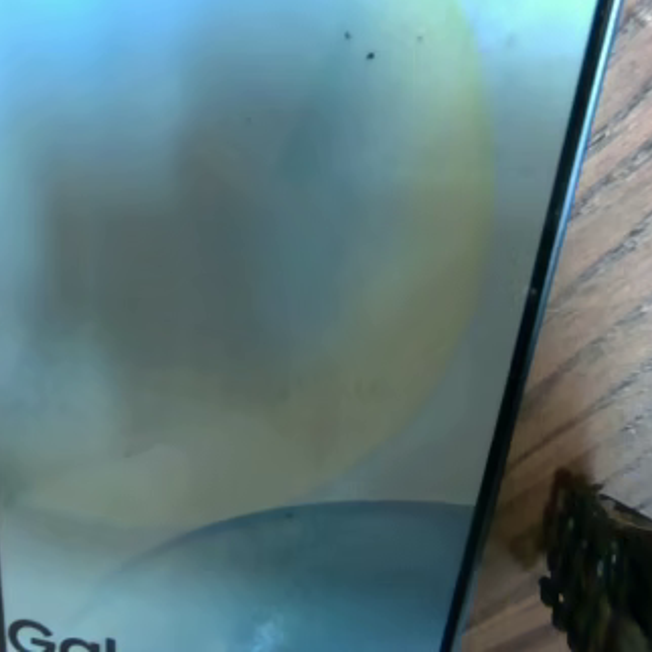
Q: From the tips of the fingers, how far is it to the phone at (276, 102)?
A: 59 millimetres
